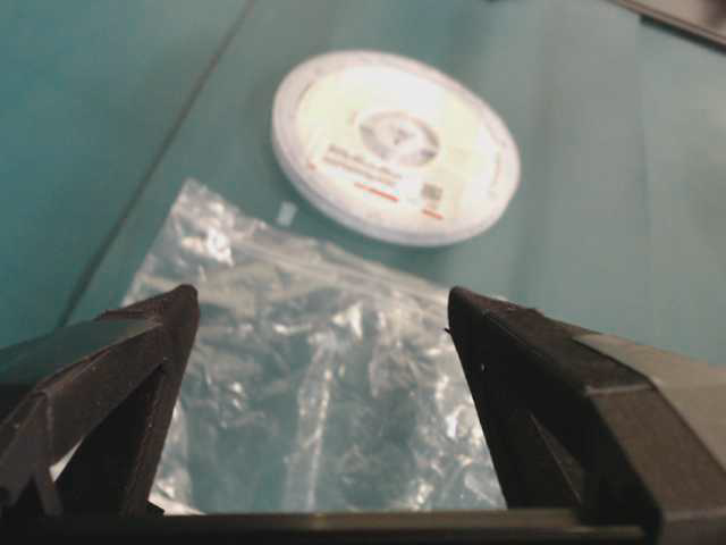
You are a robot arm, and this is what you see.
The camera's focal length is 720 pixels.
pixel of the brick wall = Brick wall not found
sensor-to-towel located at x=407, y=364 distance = Can't see any towel
